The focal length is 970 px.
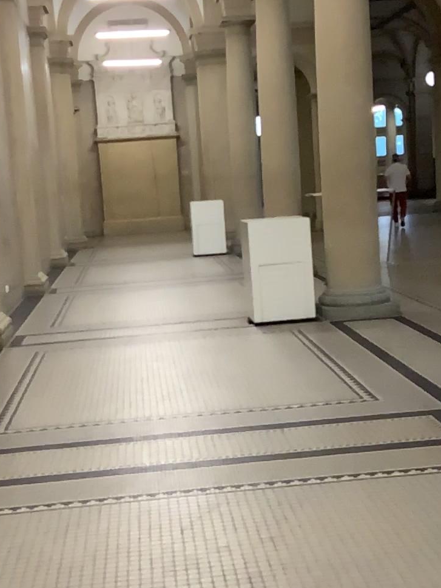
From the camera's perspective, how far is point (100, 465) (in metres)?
4.79

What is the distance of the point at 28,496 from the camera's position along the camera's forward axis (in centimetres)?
452

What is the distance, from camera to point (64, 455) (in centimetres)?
488

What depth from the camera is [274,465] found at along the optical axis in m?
4.73

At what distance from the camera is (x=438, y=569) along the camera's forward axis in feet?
11.3

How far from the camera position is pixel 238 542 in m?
3.84

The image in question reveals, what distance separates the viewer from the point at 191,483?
457 cm
